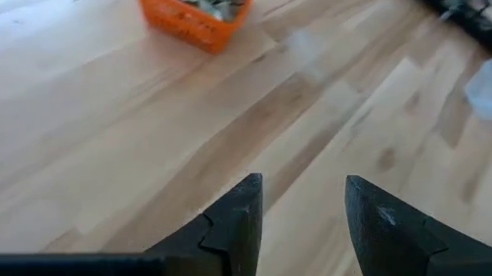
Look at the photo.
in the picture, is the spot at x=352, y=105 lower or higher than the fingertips Higher.
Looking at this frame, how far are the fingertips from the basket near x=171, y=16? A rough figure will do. 0.28 m.
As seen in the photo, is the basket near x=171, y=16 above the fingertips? Yes.
